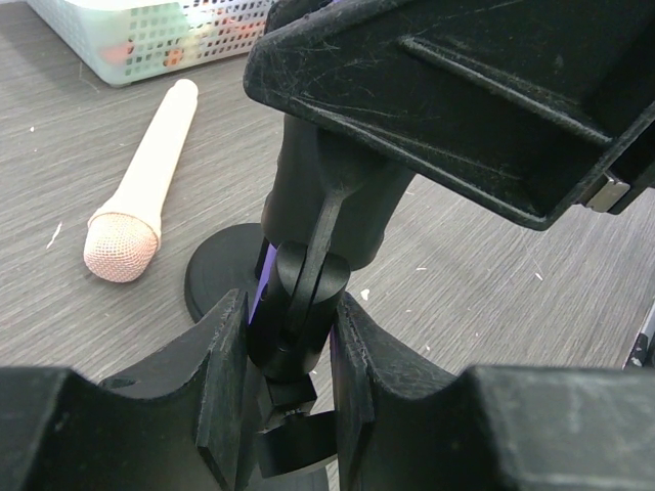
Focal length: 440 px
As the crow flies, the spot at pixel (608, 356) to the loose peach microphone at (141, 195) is 40.6 cm.
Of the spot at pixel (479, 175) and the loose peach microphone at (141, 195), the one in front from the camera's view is the spot at pixel (479, 175).
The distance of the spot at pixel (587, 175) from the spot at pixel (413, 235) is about 32.1 cm.
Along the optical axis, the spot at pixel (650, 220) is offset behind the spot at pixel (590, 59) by 45.9 cm.
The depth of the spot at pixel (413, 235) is 42.0 cm.
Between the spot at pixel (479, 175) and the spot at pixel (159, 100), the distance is 40.7 cm.
